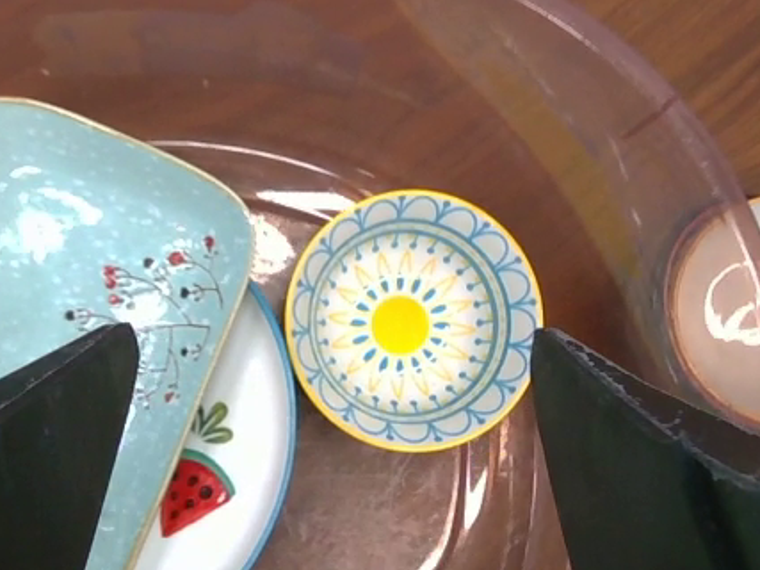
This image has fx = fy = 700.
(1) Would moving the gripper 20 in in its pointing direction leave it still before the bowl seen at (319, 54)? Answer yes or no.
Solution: No
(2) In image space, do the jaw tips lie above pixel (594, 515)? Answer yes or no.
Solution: Yes
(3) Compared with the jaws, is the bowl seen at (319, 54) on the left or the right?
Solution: Left!
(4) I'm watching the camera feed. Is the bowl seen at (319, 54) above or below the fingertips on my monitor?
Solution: Above
